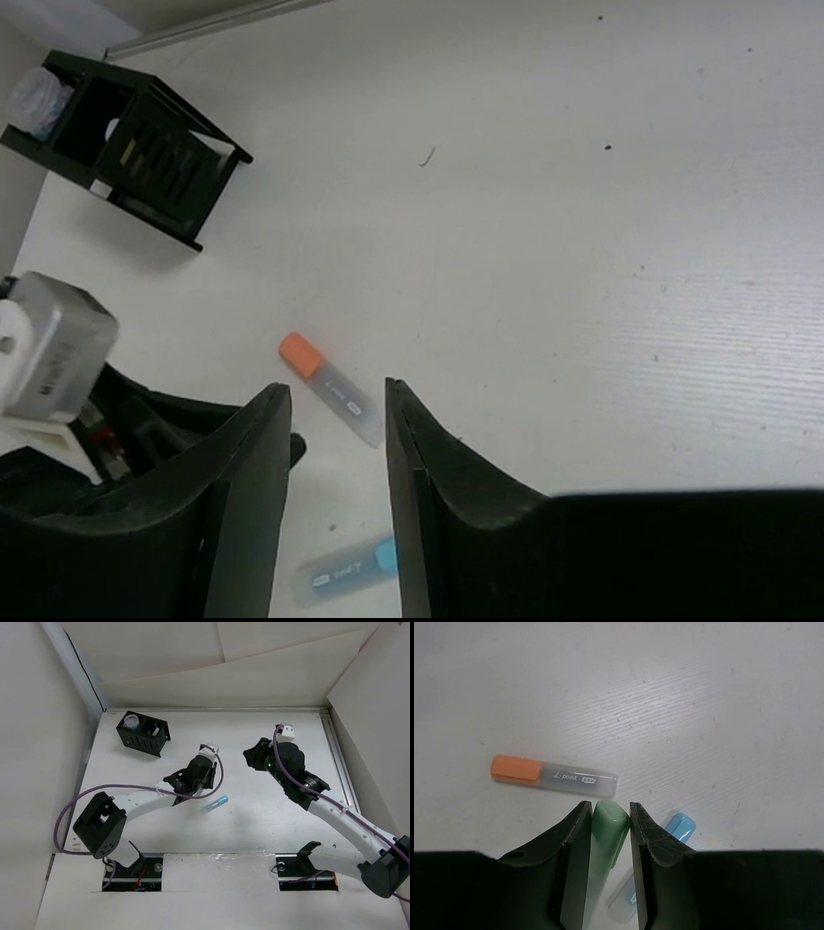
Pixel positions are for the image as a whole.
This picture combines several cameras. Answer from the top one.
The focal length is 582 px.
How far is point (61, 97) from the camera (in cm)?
51.6
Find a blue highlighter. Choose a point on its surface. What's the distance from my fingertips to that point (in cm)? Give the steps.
Where the fingertips would meet: pixel (337, 393), depth ≈ 14.9 cm
Blue highlighter: pixel (351, 567), depth ≈ 38.5 cm
Forward = object depth - fingertip depth = 38.5 - 14.9 = 23.6 cm
Right of the fingertips ≈ 0.1 cm
Down from the fingertips ≈ 14.6 cm
Straight-line distance = √(forward² + right² + down²) = √(23.6² + 0.1² + 14.6²) = 27.8 cm
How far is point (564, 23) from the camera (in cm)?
44.4
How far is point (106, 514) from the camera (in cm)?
6.7
